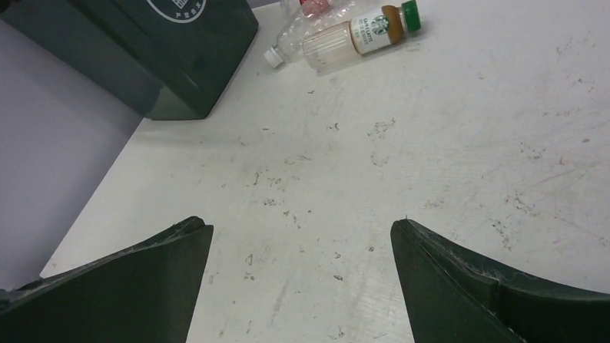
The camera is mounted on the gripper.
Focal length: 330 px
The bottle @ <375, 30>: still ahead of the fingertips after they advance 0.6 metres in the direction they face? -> no
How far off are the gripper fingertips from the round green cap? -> 0.41 metres
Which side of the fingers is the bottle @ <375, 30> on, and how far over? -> right 0.10 metres
